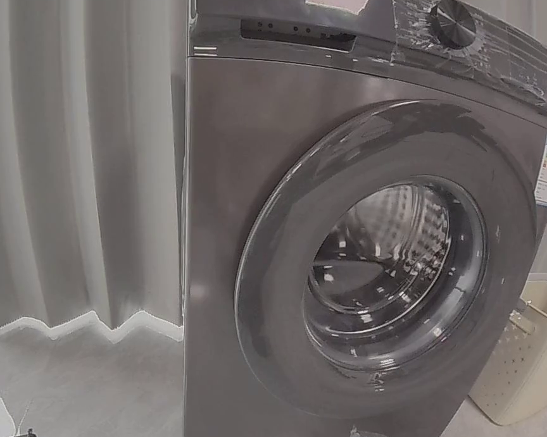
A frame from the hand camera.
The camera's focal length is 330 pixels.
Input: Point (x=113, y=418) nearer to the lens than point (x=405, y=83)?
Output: no
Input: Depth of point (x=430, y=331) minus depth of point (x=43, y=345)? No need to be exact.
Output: -26 centimeters
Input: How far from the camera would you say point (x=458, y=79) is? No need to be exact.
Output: 38 centimeters
